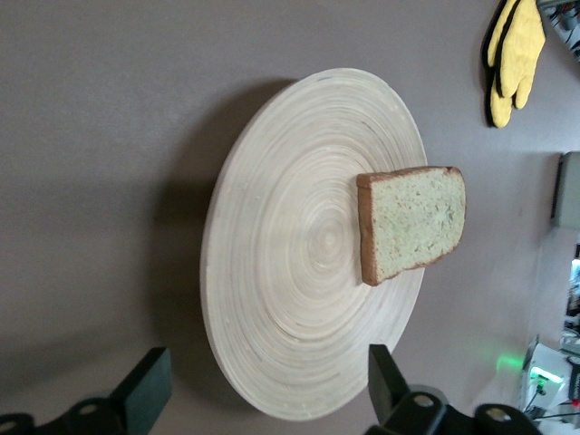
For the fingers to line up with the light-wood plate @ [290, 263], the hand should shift 0.8 centimeters right.
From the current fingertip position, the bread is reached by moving 13.6 centimeters right, 4.3 centimeters up and 21.1 centimeters forward.
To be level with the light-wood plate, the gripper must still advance 13.8 centimeters.
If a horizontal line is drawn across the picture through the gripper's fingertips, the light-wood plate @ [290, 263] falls above it.
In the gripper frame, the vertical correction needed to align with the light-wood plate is 1.5 centimeters up.
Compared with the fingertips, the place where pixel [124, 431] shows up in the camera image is lower.
